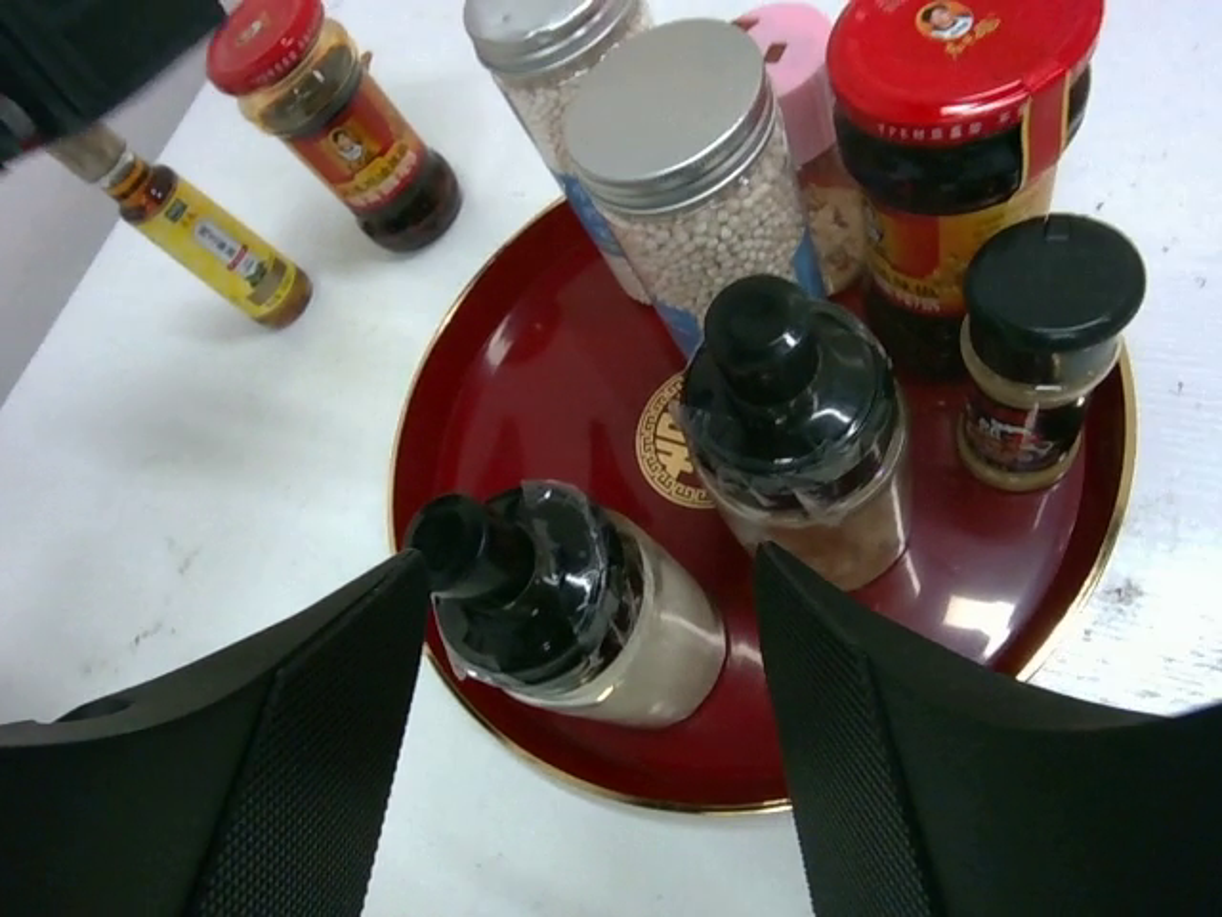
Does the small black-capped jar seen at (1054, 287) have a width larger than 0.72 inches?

yes

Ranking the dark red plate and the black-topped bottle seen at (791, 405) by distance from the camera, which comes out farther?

the dark red plate

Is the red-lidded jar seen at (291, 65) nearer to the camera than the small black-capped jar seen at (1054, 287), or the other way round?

the small black-capped jar

